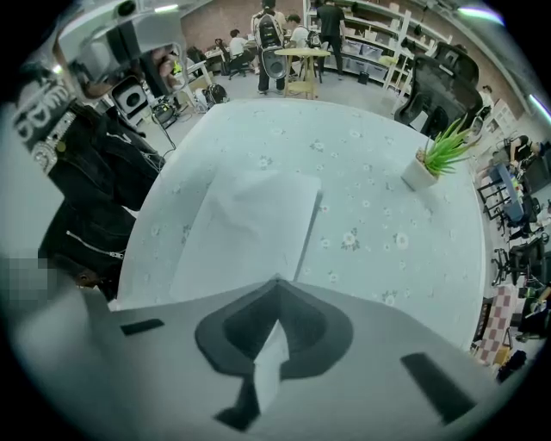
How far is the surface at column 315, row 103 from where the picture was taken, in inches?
I'd say 9.5 inches.
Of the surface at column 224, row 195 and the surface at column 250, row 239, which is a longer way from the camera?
The farther one is the surface at column 224, row 195.
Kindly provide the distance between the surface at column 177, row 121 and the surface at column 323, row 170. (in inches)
roughly 125.0 inches
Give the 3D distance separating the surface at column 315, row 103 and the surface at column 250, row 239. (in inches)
I get 13.0 inches.
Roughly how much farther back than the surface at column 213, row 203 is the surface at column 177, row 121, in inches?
The surface at column 177, row 121 is 64.5 inches farther back.
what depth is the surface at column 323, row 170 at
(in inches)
I'd say 6.9 inches.
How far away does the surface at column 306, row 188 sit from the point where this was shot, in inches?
6.6 inches from the camera.
